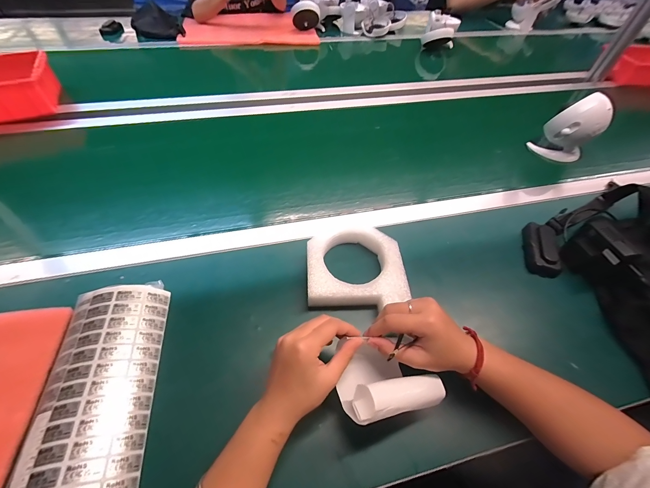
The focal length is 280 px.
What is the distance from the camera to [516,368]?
30.8cm

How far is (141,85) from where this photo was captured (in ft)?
3.76

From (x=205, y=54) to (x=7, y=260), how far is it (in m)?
1.12

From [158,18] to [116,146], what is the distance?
1.711 ft

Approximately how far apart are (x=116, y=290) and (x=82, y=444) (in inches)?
6.99

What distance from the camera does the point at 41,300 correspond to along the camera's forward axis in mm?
409

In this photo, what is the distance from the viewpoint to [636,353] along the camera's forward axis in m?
0.39

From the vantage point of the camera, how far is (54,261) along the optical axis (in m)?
0.45

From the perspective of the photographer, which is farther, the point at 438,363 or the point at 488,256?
the point at 488,256

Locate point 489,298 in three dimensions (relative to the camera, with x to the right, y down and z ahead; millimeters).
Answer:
(273, 91, 464)

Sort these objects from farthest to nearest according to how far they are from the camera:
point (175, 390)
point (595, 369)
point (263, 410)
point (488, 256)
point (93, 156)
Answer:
point (93, 156)
point (488, 256)
point (595, 369)
point (175, 390)
point (263, 410)

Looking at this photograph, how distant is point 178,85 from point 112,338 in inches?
48.92

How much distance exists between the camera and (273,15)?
1.25 m

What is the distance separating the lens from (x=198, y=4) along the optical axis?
109.4cm

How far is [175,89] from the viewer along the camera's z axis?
1.22 meters

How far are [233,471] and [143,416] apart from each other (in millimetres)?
140

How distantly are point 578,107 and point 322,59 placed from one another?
3.388ft

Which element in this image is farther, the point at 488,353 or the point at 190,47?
the point at 190,47

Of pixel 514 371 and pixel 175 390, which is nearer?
pixel 514 371

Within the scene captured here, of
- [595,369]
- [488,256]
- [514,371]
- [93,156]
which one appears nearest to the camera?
[514,371]

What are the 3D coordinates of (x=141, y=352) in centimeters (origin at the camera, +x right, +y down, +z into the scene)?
(-23.2, 13.7, 35.4)

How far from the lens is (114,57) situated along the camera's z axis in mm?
1049

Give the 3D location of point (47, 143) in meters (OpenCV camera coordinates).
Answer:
(-0.778, -0.280, 0.781)
